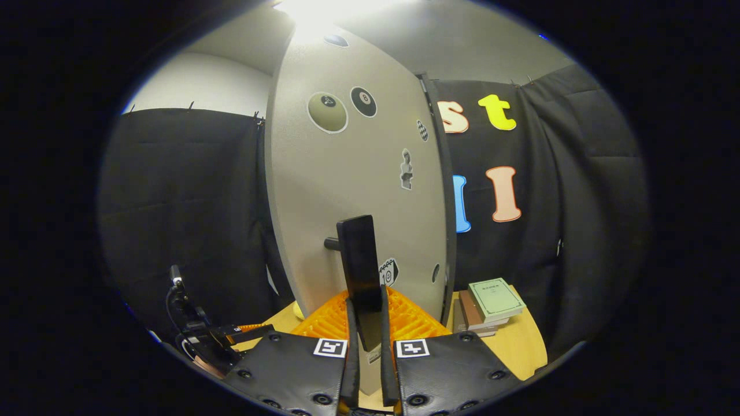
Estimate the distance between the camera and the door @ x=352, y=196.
6.3 inches

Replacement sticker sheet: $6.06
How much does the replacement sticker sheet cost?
$6.06

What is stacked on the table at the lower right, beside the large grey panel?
It is a small stack of books with a pale green one on top.

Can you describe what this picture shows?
A fisheye view shows a gripper with orange ridged parts holding a dark flat object in front of a large grey panel with stickers, with black curtains, colourful letters and books around it.

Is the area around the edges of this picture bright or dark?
Dark, nearly black

